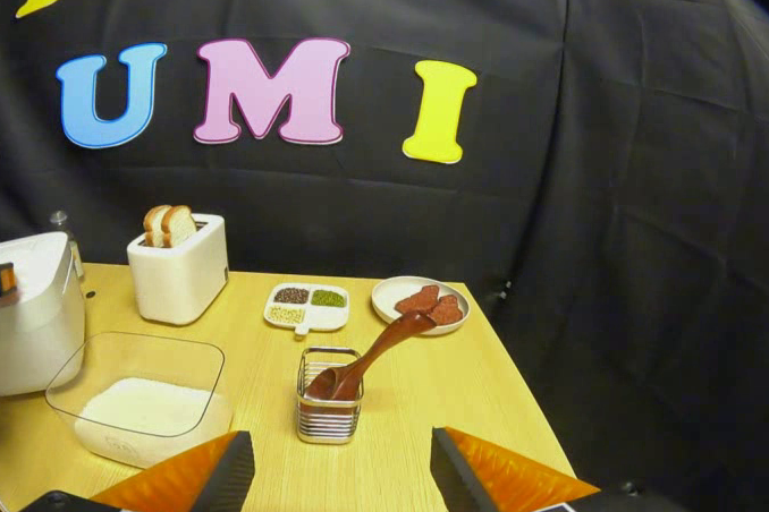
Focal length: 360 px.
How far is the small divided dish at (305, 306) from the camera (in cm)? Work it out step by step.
Real size ≈ 16.2 cm
Edges: (266, 305), (349, 312)
Size in the image = √((349 - 266)² + (312 - 305)²) = 83 px
Distance = focal length · real size / size in the image = 360 · 16.2 / 83 = 70.3 cm
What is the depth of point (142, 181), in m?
0.800
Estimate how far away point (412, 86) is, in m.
0.738
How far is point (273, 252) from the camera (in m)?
0.915
